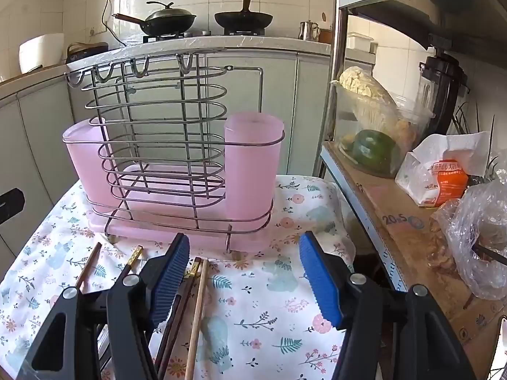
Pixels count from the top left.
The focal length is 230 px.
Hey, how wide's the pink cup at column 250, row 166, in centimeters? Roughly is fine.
5 cm
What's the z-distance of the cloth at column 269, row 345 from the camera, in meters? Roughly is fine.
0.18 m
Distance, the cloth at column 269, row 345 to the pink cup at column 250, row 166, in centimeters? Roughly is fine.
18 cm
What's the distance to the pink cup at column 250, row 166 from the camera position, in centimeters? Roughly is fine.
22 cm
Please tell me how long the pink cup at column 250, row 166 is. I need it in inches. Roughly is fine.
5 in
